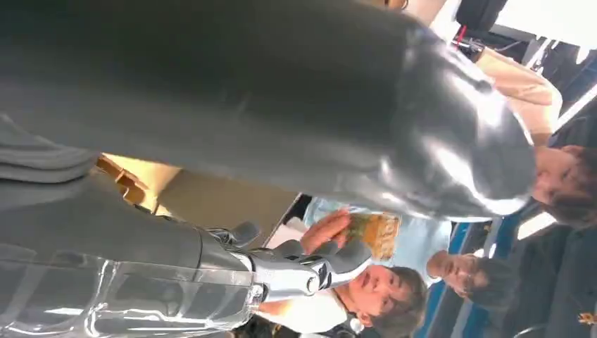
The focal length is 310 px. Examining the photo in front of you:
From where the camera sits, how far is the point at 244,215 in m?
0.429

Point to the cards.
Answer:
(372,232)
